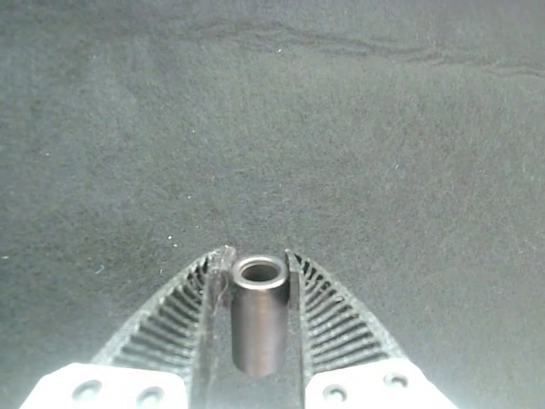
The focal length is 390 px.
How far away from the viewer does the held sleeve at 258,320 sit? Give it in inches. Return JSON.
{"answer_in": 4.6}

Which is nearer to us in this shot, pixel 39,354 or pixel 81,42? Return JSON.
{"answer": "pixel 39,354"}

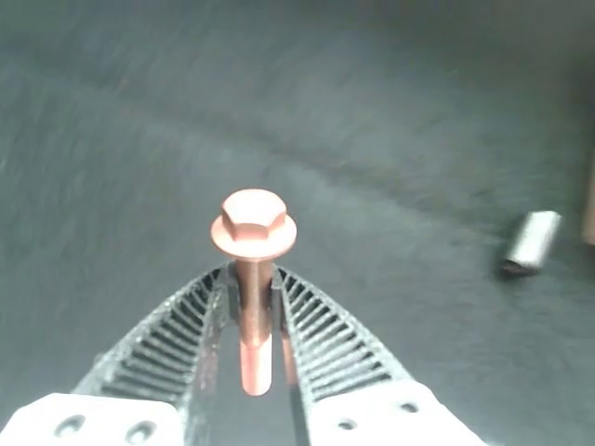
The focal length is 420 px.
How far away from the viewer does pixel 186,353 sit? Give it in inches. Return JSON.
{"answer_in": 3.7}

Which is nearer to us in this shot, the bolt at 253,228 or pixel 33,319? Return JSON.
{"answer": "bolt at 253,228"}

